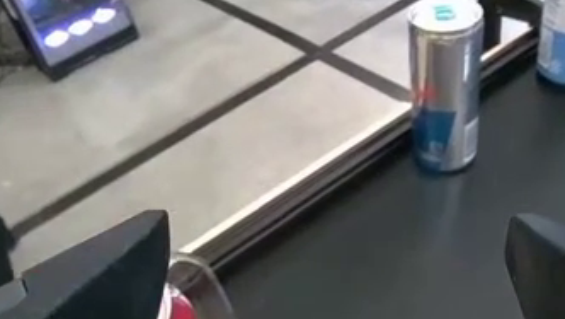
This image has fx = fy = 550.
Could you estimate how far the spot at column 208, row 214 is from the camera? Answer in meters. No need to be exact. 1.70m
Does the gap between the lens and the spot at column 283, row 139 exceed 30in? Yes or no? yes
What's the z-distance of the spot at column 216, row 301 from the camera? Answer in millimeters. 294mm
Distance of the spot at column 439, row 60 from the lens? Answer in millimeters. 390mm
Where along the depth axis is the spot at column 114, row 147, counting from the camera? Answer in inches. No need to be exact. 80in
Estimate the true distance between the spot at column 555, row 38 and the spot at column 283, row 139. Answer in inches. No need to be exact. 56in
